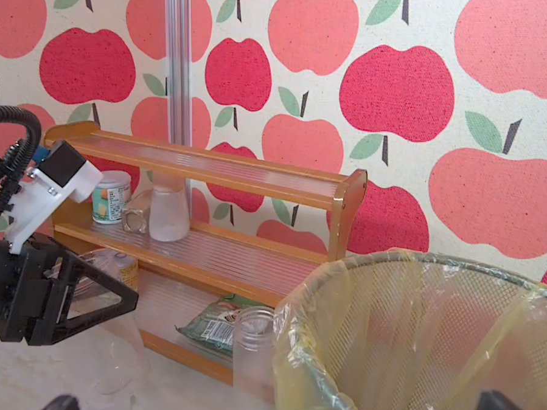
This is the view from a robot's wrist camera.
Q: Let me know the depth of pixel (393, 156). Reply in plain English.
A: The camera depth at pixel (393, 156) is 66.0 centimetres.
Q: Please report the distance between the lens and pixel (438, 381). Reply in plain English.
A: Relative to the camera, pixel (438, 381) sits at a depth of 41.2 centimetres.
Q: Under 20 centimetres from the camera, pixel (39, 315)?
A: No.
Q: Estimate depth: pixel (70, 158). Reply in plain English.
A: In camera coordinates, pixel (70, 158) has a depth of 32.8 centimetres.
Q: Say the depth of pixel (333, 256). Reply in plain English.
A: The depth of pixel (333, 256) is 46.1 centimetres.
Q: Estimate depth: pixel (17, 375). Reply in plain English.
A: In this image, the depth of pixel (17, 375) is roughly 61.1 centimetres.
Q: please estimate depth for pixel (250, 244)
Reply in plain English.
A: The z-distance from the camera to pixel (250, 244) is 67.2 centimetres.
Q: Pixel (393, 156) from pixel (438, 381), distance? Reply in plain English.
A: Measured in 3D, the distance from pixel (393, 156) to pixel (438, 381) is 34.5 centimetres.
